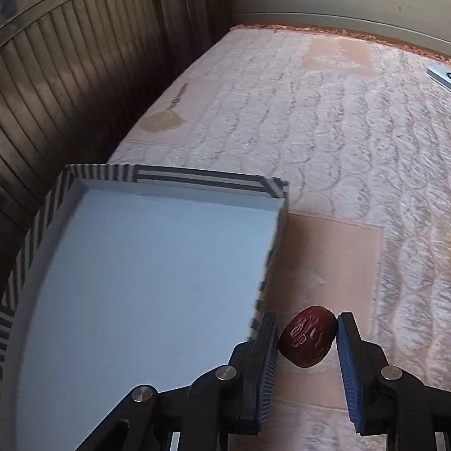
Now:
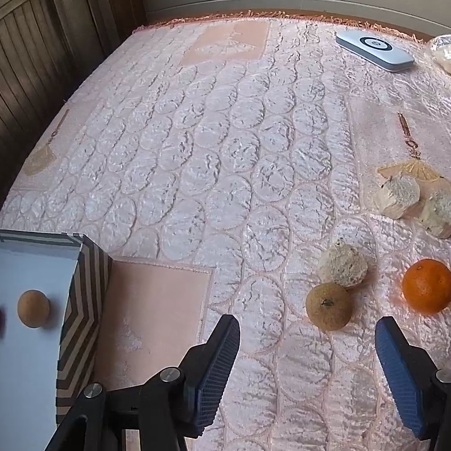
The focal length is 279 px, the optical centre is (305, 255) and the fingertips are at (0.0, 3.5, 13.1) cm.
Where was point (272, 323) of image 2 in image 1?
[428, 270]
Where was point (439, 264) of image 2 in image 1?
out of view
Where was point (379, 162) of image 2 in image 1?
out of view
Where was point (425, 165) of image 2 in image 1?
out of view
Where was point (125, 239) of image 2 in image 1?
[296, 197]
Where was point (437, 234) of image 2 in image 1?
out of view
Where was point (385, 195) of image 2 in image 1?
out of view
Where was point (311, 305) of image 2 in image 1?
out of view
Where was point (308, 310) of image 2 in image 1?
out of view
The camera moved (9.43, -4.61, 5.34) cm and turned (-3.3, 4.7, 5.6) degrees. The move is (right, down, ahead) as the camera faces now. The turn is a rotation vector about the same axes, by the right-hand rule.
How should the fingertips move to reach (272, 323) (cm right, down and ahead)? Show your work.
Match in image 1: (428, 270)
Lens distortion: too large to triangulate
Depth by eye ≈ 15.1 cm
Right of the camera = (x - centre x) · depth / focal length = (272 - 305) · 15.1 / 279 = -1.8 cm
Down from the camera = (y - centre y) · depth / focal length = (323 - 255) · 15.1 / 279 = 3.7 cm
Offset = (right, down, depth) - fingertips = (-1.8, 3.7, 15.1) - (0.0, 3.5, 13.1) = (-1.8, 0.2, 2.0) cm
Is that point where the fingertips would close? no
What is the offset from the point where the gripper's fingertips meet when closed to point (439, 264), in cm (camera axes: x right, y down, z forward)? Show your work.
Match in image 1: out of view, so can't triangulate
Depth by eye ≈ 14.8 cm
Right of the camera ≈ 7.7 cm
Down from the camera ≈ 0.5 cm
Offset = (right, down, depth) - fingertips = (7.7, 0.5, 14.8) - (0.0, 3.5, 13.1) = (7.7, -3.0, 1.7) cm
Is that point where the fingertips would close? no
